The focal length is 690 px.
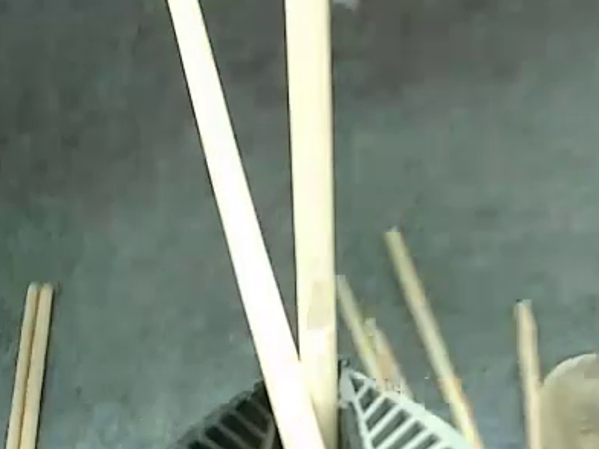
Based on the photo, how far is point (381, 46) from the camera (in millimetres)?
296

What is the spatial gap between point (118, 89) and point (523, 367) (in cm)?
20.4

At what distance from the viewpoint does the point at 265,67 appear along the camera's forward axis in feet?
0.99

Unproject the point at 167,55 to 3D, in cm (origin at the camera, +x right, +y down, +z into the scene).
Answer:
(-5.6, -7.2, 30.9)

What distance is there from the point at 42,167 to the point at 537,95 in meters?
0.21

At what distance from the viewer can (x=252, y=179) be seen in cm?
29.1

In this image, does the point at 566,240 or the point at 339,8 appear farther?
the point at 339,8

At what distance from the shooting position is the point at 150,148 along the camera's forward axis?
0.30 metres

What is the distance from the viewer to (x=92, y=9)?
31.8 cm

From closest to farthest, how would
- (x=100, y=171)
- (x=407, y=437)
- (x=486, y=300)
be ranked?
(x=407, y=437), (x=486, y=300), (x=100, y=171)

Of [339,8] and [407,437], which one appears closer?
[407,437]

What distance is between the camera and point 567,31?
0.29m

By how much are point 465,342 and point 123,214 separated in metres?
0.15

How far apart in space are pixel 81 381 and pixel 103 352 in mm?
14

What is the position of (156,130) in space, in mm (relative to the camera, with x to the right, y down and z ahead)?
(-60, -39, 302)

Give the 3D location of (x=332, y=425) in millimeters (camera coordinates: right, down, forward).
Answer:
(6, 36, 123)

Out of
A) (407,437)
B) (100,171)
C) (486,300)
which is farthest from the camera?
(100,171)

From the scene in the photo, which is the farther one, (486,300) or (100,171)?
(100,171)

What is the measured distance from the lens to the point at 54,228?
29.8 cm

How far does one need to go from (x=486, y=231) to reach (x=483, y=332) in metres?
0.04

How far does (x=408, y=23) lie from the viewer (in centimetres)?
29.7

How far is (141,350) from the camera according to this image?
0.28m
